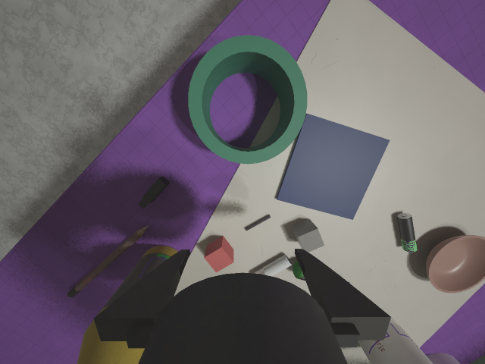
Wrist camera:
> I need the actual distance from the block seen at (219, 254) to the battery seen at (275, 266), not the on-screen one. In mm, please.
about 76 mm
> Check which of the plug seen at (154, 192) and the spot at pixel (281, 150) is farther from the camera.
the plug seen at (154, 192)
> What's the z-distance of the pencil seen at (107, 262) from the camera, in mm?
about 226 mm
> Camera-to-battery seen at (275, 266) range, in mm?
about 231 mm
